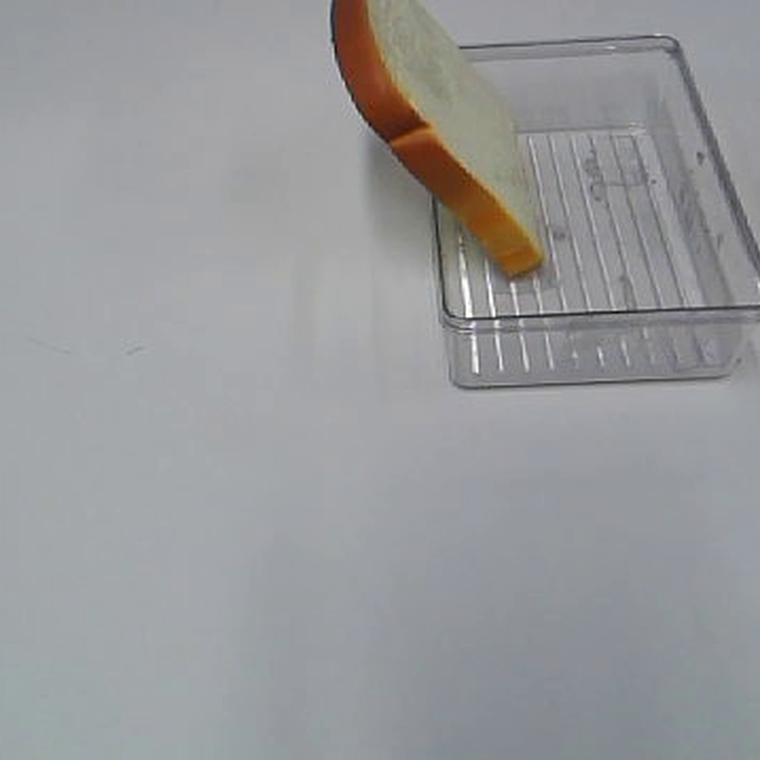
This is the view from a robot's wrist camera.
gripper advance to level with the bread slice located at (411,79) (mm): 346
offset from gripper axis to the bread slice located at (411,79) (mm; positive means right and up): 29, 27
